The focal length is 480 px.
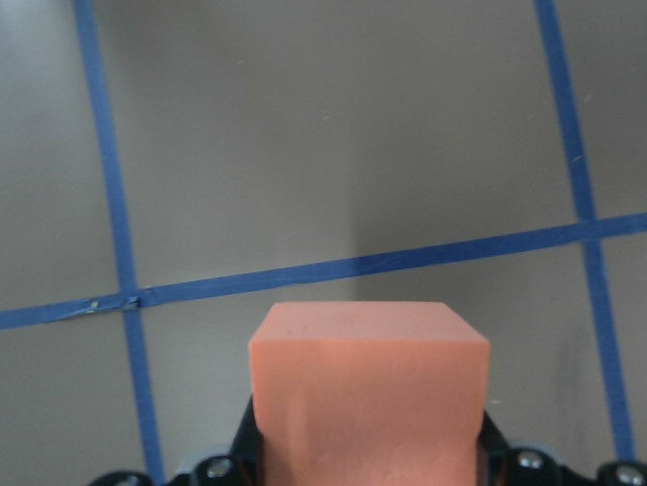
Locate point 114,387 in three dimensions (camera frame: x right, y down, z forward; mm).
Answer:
(-114, 79, 261)

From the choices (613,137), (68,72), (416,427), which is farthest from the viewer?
(68,72)

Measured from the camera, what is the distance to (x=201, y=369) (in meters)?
0.257

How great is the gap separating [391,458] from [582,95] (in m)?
0.211

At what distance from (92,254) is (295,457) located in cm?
19.8

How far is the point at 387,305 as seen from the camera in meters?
0.170

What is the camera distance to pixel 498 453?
111mm

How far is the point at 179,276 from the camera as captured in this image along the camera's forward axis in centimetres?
25.9

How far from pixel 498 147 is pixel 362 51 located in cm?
8.7

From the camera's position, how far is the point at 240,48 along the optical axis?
0.848ft

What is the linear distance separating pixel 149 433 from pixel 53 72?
20.7 centimetres

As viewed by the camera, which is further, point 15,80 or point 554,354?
point 15,80

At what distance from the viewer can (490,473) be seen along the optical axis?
10.7 cm

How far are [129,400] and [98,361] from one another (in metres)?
0.028

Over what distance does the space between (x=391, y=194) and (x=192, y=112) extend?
0.117 metres

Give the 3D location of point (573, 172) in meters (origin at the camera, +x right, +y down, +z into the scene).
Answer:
(0.128, -0.036, 0.243)

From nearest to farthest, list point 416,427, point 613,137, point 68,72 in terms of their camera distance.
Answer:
point 416,427, point 613,137, point 68,72

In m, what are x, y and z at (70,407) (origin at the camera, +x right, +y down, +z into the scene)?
(-0.140, 0.091, 0.262)

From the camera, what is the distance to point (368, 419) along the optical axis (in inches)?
4.92

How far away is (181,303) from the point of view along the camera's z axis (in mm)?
259

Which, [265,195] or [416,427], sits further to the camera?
[265,195]

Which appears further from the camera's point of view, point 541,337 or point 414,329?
point 541,337

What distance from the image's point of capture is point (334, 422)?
4.93 inches
